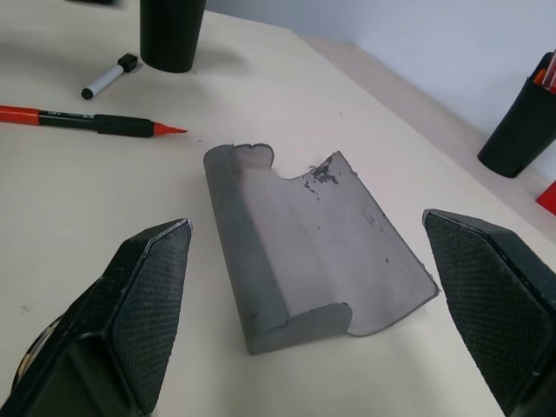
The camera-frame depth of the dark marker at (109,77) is 32.5 centimeters.
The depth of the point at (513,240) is 7.1 centimeters.
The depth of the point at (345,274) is 23.1 centimeters.
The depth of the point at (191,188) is 25.1 centimeters.
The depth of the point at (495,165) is 48.2 centimeters.
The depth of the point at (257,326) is 15.7 centimeters.
